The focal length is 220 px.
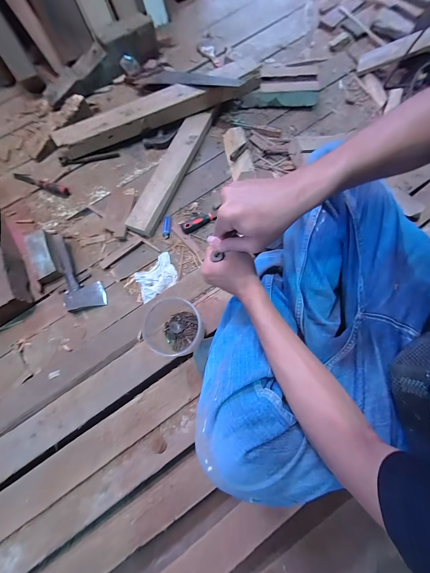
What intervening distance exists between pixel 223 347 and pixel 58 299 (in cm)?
59.1

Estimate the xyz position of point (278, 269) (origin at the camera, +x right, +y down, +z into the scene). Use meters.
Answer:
(0.129, -0.035, 0.441)

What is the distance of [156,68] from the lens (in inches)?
36.74

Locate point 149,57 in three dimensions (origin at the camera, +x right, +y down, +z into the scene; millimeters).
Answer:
(-302, -1057, 995)

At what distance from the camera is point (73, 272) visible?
0.664m

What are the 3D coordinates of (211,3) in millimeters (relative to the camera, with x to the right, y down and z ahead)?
(-19, -1420, 1080)

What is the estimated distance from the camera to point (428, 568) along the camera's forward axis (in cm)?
15.3

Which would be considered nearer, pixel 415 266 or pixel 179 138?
pixel 415 266

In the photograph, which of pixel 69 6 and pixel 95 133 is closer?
pixel 95 133

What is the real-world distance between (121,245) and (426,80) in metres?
1.283

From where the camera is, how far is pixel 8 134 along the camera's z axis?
89.3 centimetres

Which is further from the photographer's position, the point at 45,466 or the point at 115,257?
the point at 115,257

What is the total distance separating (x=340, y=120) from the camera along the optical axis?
0.842 m

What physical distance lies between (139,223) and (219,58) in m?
0.895

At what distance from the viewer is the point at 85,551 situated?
390mm

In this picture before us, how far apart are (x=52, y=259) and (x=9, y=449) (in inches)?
18.75

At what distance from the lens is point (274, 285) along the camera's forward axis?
409mm

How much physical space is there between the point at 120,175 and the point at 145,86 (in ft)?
1.613

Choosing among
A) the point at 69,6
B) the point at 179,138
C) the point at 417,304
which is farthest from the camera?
the point at 69,6

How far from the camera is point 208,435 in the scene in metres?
0.250

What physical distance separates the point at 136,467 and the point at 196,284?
39.7cm

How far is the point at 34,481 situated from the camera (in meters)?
0.418

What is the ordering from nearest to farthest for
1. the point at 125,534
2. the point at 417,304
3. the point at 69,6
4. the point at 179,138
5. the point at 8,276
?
the point at 417,304
the point at 125,534
the point at 8,276
the point at 179,138
the point at 69,6
